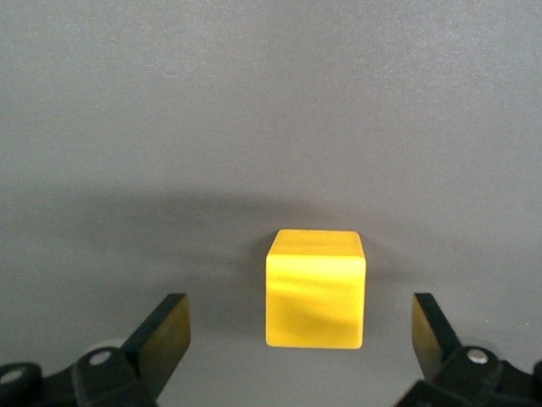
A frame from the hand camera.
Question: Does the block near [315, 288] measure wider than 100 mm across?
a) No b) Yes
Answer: a

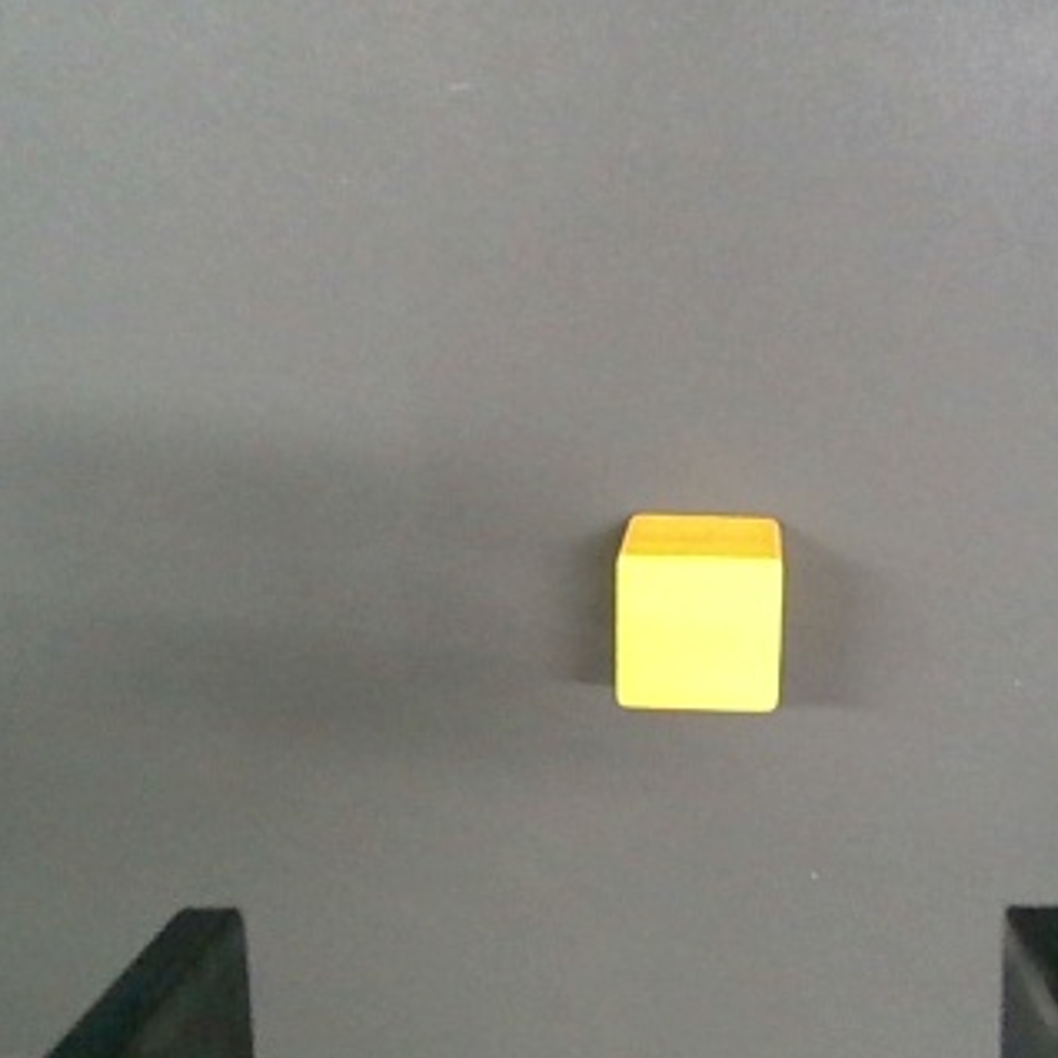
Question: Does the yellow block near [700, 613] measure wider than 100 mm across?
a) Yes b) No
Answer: b

